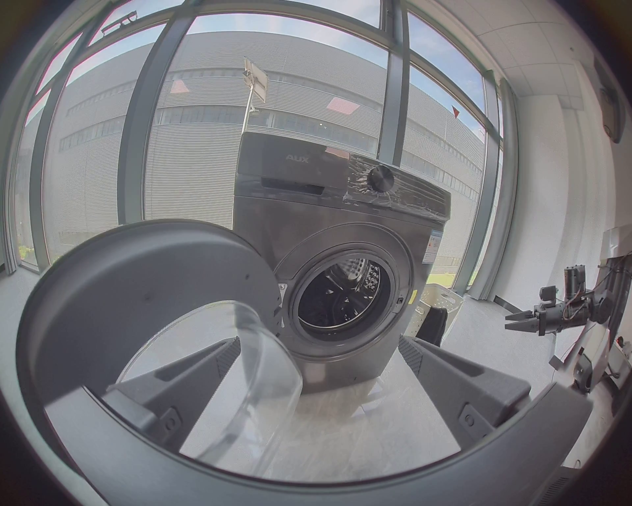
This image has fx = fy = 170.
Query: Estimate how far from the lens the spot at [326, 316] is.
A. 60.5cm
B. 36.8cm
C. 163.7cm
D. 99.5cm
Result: A
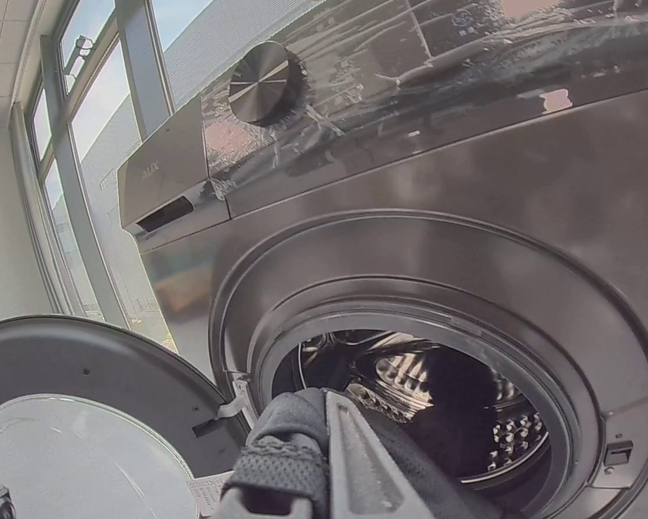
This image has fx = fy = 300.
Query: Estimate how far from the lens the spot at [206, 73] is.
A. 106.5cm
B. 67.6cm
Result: A
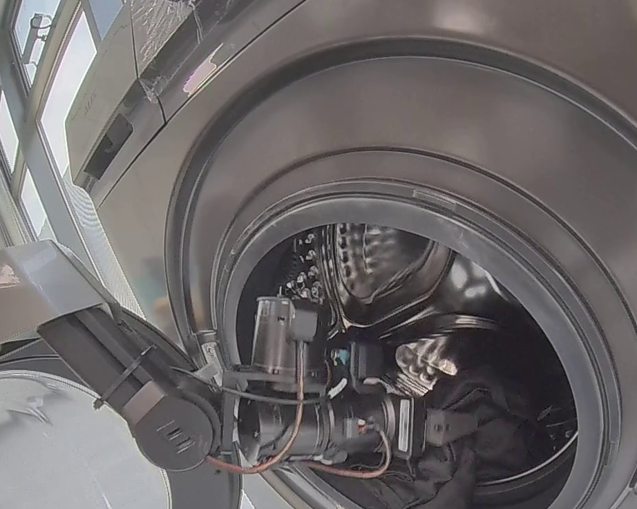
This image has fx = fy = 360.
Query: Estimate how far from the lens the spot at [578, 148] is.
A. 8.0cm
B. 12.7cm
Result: B
